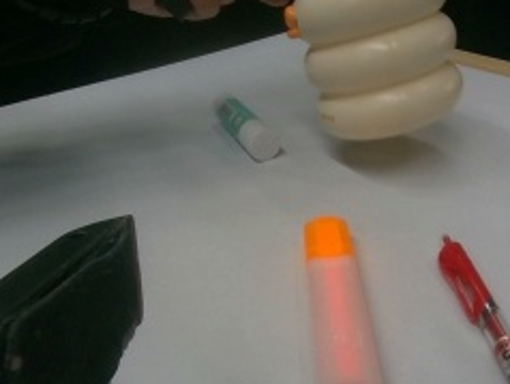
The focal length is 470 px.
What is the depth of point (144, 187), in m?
0.34
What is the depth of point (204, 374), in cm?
20.6
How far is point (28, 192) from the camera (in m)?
0.35
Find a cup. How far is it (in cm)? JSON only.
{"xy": [382, 48], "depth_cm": 27.9}
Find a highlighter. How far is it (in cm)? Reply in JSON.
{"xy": [343, 314], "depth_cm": 21.0}
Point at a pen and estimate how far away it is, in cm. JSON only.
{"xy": [502, 355], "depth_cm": 19.6}
